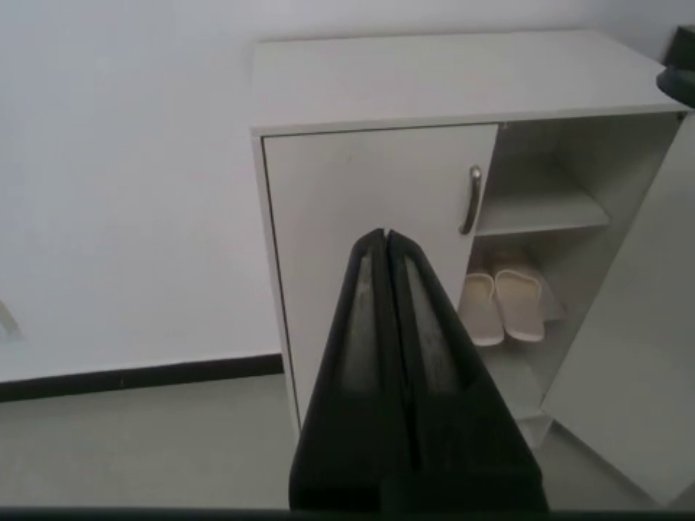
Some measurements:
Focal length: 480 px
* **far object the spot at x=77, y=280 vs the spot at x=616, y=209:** spot at x=77, y=280
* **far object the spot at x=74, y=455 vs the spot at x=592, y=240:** spot at x=74, y=455
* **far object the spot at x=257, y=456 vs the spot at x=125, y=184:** spot at x=257, y=456
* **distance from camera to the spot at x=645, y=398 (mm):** 780
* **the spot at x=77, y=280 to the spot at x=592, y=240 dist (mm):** 974
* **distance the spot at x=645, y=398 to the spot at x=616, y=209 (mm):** 325
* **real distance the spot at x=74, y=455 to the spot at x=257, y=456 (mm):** 417
